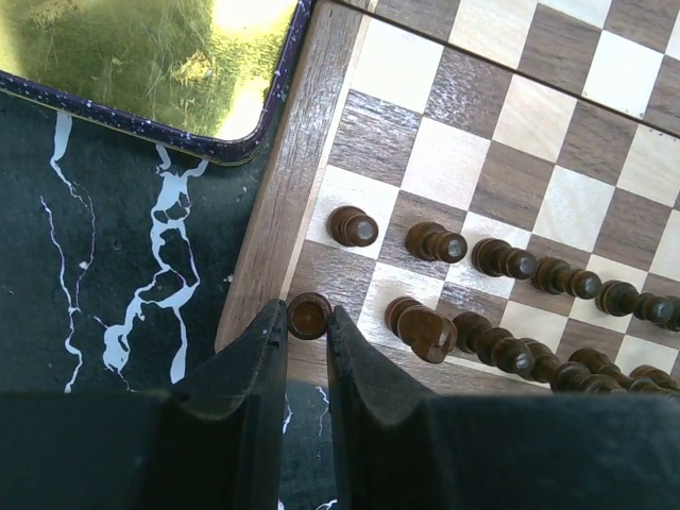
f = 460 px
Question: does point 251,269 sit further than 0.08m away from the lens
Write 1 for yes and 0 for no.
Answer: 1

